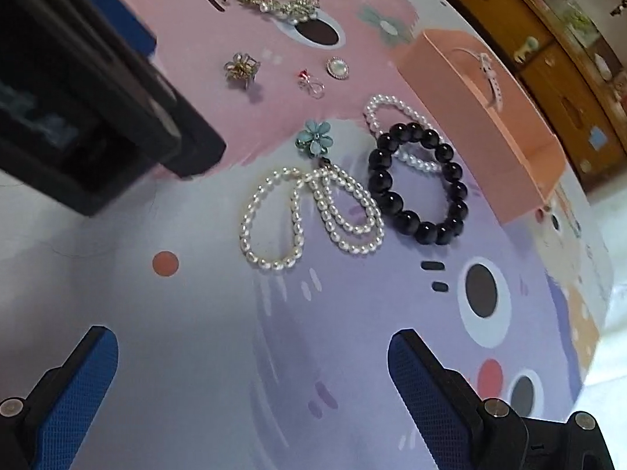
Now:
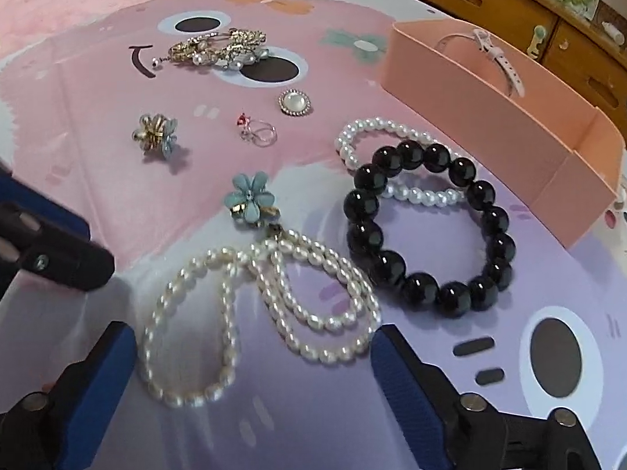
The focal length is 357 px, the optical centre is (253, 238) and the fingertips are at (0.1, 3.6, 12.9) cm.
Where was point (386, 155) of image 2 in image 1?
[400, 129]
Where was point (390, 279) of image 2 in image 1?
[392, 210]
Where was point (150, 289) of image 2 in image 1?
[243, 186]
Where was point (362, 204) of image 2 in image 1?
[381, 158]
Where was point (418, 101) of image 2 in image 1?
[422, 91]
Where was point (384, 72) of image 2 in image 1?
[403, 60]
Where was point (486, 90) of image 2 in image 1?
[472, 99]
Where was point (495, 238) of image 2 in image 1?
[456, 202]
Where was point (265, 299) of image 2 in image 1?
[319, 207]
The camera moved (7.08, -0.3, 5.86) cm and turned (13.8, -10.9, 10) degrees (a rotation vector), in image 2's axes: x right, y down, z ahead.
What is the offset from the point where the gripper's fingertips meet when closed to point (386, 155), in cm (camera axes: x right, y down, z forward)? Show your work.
Same point in image 1: (400, 129)
Lens distortion: too large to triangulate
Depth by eye ~ 15.6 cm
Right of the camera ~ 6.2 cm
Down from the camera ~ -3.9 cm
From the fingertips = (right, down, depth) - fingertips = (6.2, -3.9, 15.6) - (0.1, 3.6, 12.9) = (6.1, -7.5, 2.7) cm
If I closed now, would that point be between the fingertips? no
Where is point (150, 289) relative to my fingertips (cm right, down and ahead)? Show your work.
Same point in image 1: (243, 186)
Lens distortion: small
With the camera's turn undone = (243, 186) rotated by (-13.8, 10.9, -10) degrees = (310, 269)
Parallax in x = 310 - 150 = 160 px
Pixels from centre = 310 - 253 = 57 px
Depth = (focal length * move right - pixels from centre * move ahead) / parallax = (357 * 7.08 - 57 * 5.86) / 160 = (2527.56 - 334.02) / 160 = 2193.54 / 160 = 13.7 cm
Right of the camera = (x - centre x) * depth / focal length = (150 - 253) * 13.7 / 357 = -4.0 cm
Down from the camera = (y - centre y) * depth / focal length = (289 - 238) * 13.7 / 357 = 2.0 cm
From the fingertips = (right, down, depth) - fingertips = (-4.0, 2.0, 13.7) - (0.1, 3.6, 12.9) = (-4.1, -1.6, 0.8) cm
If I closed now, would that point be between the fingertips? maybe
